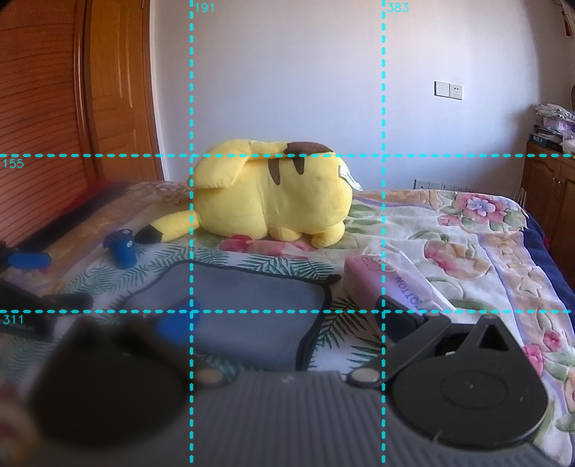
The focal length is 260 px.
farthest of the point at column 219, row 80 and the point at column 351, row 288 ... The point at column 219, row 80.
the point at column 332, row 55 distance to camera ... 4 feet.
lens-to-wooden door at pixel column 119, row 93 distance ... 4 feet.
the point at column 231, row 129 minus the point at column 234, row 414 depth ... 5 feet.
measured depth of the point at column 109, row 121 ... 4 feet.
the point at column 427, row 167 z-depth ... 4 feet.
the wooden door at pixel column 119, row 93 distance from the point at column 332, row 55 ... 4 feet.
